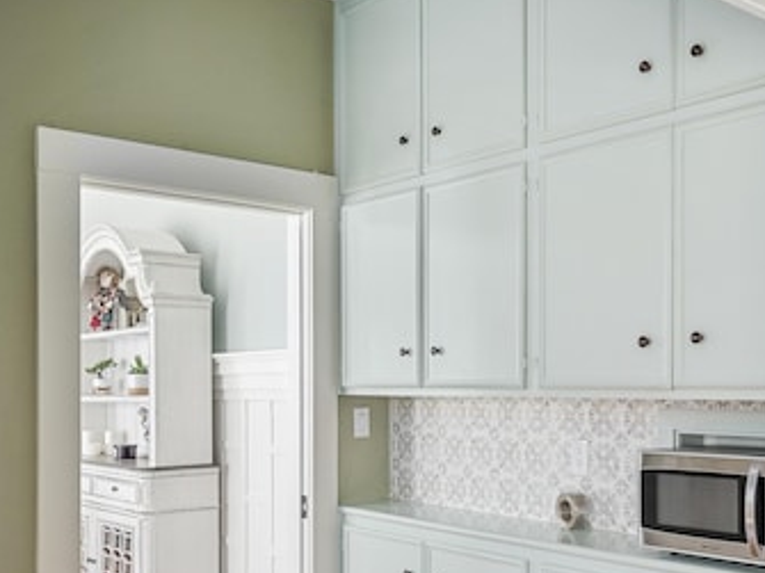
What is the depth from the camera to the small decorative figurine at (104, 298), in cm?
584.4
